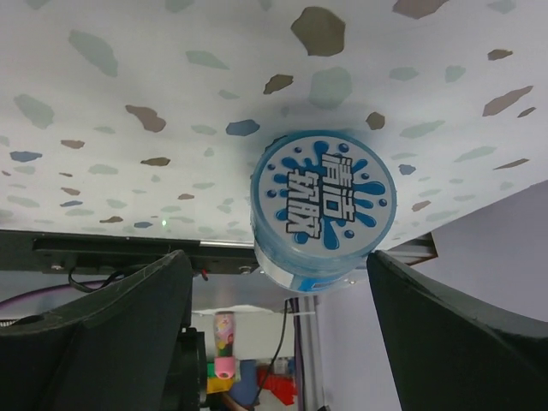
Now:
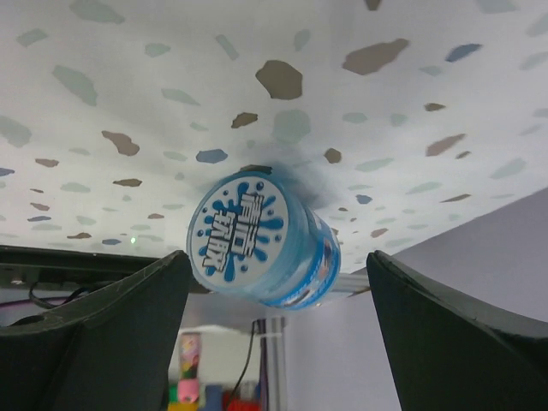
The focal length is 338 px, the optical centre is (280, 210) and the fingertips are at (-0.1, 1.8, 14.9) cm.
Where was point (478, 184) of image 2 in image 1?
[538, 147]
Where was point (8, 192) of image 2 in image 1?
[39, 177]
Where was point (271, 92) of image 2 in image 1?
[309, 48]
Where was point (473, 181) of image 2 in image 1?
[534, 143]
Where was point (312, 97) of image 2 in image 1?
[355, 50]
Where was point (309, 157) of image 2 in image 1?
[349, 123]
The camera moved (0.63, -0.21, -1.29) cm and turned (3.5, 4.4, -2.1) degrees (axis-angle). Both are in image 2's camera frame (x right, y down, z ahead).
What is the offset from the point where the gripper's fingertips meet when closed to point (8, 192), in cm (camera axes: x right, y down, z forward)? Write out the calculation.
In image 1: (39, 177)
Lens distortion: small
With the camera's turn undone = (39, 177) rotated by (-3.5, -4.4, 2.1) degrees = (0, 187)
Shift in x = 0 − 8 = -8 px, too small to triangulate
Depth ≈ 18.6 cm
Right of the camera ≈ -15.2 cm
Down from the camera ≈ -1.0 cm
From the fingertips = (right, down, depth) − fingertips = (-15.2, -1.0, 18.6) − (-0.1, 1.8, 14.9) = (-15.1, -2.8, 3.7) cm
Between the fingers? no
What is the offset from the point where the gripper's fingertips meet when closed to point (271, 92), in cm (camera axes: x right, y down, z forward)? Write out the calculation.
In image 1: (309, 48)
Lens distortion: small
With the camera's turn undone = (309, 48) rotated by (-3.5, -4.4, 2.1) degrees = (288, 74)
Shift in y = 74 − 92 = -18 px
Pixels from centre = 74 − 210 = -136 px
Depth = (focal length × move down − pixels from centre × move ahead) / shift = (338 × (-0.21) − (-136) × (-1.29)) / (-18) = (-70.98 − 175.44) / (-18) = -246.42 / (-18) = 13.7 cm
Right of the camera = (x − centre x) × depth / focal length = (271 − 280) × 13.7 / 338 = -0.4 cm
Down from the camera = (y − centre y) × depth / focal length = (92 − 210) × 13.7 / 338 = -4.8 cm
From the fingertips = (right, down, depth) − fingertips = (-0.4, -4.8, 13.7) − (-0.1, 1.8, 14.9) = (-0.3, -6.6, -1.2) cm
Between the fingers? no
